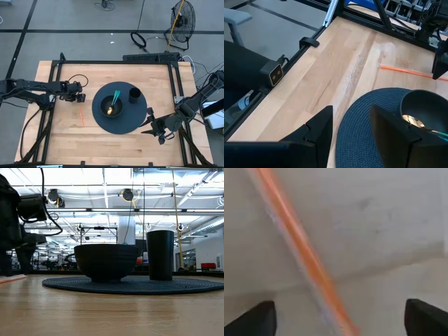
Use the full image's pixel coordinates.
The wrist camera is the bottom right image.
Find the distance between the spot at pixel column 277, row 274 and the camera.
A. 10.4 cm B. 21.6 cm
A
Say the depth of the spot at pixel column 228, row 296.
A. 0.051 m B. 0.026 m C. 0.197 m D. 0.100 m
D
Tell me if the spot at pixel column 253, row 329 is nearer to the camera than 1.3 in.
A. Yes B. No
B
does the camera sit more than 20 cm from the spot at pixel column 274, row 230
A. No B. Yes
A
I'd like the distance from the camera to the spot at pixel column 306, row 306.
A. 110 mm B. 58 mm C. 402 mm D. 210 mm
A
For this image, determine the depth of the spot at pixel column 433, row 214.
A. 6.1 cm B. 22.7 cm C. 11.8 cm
C
